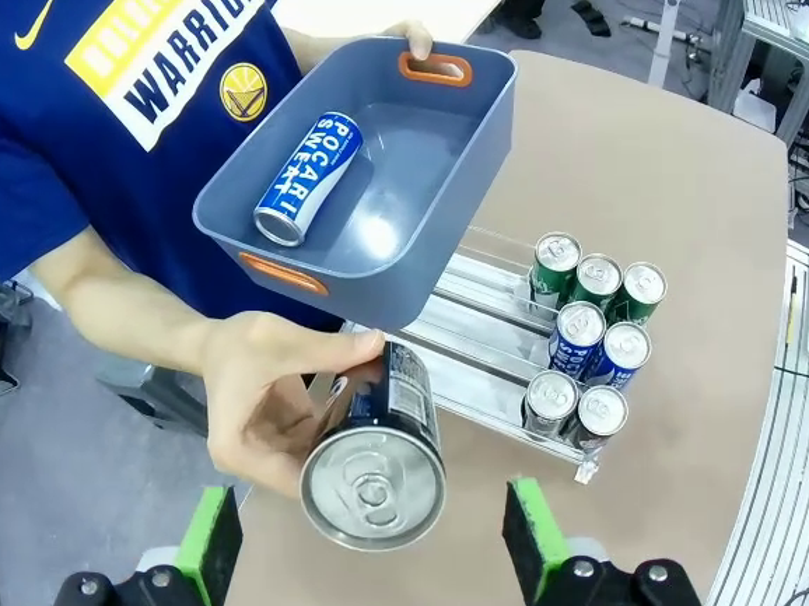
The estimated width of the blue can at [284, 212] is 4.7 cm.
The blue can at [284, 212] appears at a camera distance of 41.3 cm.
